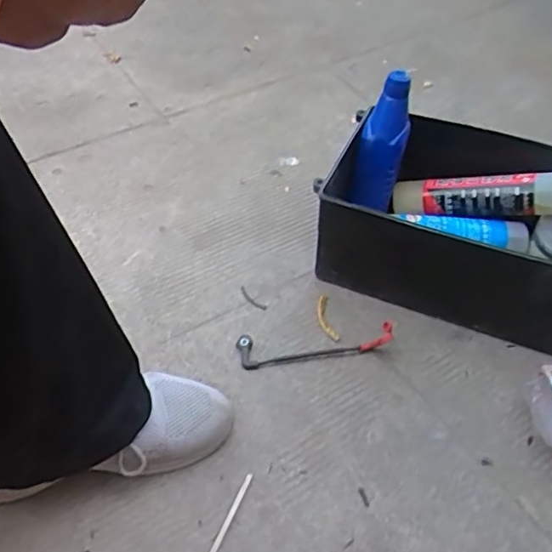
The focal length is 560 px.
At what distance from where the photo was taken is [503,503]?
0.531 m

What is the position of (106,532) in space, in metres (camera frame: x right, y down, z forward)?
(-0.150, 0.227, 0.501)

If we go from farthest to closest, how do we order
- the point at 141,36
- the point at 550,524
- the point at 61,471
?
1. the point at 141,36
2. the point at 550,524
3. the point at 61,471

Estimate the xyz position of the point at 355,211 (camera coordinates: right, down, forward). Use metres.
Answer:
(0.084, -0.069, 0.600)

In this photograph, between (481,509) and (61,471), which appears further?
(481,509)

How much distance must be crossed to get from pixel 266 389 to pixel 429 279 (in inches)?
8.58

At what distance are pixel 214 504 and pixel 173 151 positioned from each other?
0.548 m

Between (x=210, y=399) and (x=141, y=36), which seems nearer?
(x=210, y=399)

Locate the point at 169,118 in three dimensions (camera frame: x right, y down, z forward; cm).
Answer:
(-17.2, -25.5, 91.7)

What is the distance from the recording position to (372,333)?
0.647 m

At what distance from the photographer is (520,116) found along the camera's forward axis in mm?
1019

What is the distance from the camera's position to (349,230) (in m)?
0.626

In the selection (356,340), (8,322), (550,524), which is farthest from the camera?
(356,340)

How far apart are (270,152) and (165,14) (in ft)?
1.724

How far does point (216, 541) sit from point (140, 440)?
11.1 centimetres

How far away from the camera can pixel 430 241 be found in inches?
23.12

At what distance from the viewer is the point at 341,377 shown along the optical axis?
2.011ft

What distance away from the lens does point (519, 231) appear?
71.8cm

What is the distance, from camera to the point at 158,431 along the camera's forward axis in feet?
1.698

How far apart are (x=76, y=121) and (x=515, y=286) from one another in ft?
2.357

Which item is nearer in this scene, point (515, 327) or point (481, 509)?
point (481, 509)

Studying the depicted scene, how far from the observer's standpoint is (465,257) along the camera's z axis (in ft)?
1.932

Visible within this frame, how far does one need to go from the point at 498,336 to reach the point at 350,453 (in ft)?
0.770
